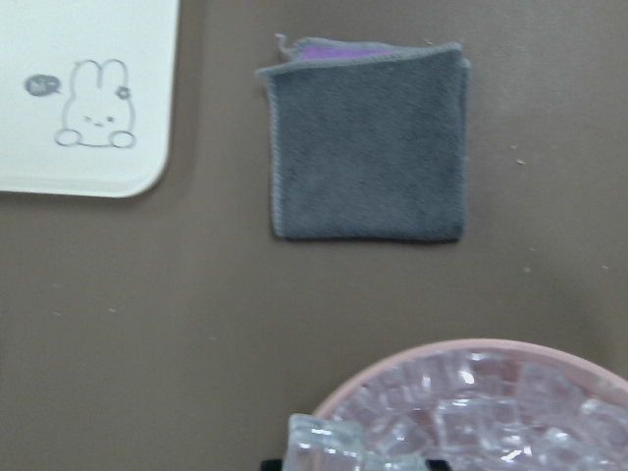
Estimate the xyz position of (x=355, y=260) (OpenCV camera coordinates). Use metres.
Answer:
(0.027, 0.017, 0.300)

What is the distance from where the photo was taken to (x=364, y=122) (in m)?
0.30

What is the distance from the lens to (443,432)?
23.8 cm

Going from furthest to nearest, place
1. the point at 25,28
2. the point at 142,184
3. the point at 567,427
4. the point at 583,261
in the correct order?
the point at 25,28 → the point at 142,184 → the point at 583,261 → the point at 567,427

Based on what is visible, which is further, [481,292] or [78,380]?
[78,380]

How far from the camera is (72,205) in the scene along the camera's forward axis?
324mm

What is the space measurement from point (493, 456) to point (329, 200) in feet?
0.56

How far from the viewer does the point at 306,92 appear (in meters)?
0.30

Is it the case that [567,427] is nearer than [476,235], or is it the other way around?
[567,427]

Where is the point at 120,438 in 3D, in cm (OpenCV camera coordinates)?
(-13.4, 14.0, 31.0)

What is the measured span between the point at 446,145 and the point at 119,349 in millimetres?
259

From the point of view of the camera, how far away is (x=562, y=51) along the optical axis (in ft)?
0.96

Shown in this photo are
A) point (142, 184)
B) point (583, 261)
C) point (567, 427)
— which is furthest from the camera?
point (142, 184)

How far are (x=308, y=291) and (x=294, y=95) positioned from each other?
131 millimetres

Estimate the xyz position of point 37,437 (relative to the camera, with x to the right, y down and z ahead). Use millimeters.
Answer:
(-195, 143, 317)

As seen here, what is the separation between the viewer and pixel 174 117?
31.9 centimetres

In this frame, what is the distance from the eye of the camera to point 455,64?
0.940ft

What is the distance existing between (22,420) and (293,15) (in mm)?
343

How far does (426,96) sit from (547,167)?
8.9 cm

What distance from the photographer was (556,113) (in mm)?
290

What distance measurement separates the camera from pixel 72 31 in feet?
1.08

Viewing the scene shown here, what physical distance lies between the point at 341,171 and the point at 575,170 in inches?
5.82

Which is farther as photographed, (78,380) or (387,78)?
(78,380)
